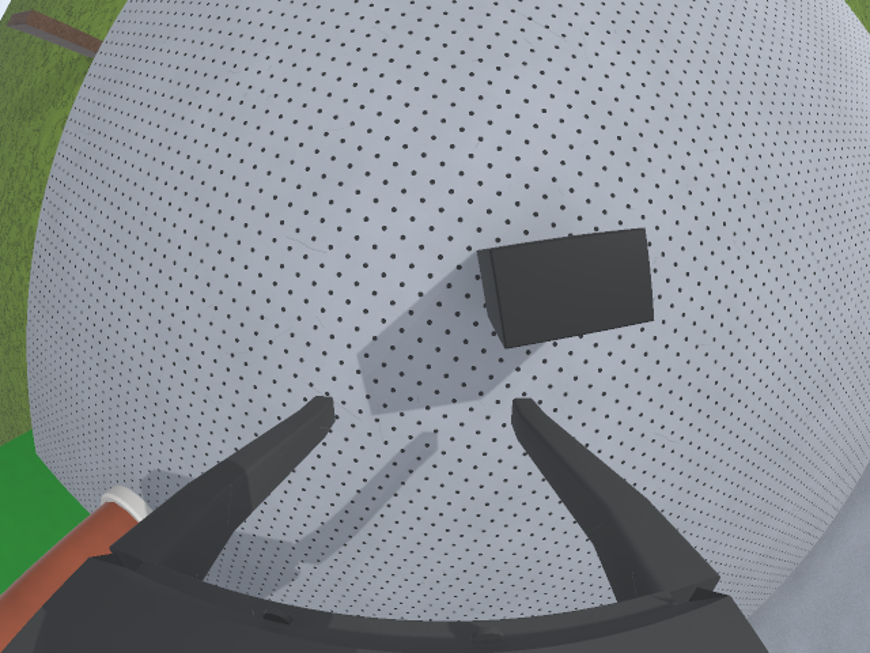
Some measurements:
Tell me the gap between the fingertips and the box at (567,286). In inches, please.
3.2 in
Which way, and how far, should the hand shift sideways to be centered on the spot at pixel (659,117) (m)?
0.142 m right
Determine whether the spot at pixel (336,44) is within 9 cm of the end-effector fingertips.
no
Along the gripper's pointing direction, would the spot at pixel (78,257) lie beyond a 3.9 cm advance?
yes
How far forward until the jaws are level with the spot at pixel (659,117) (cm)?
4.6 cm
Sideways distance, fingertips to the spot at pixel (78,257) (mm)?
302 mm left
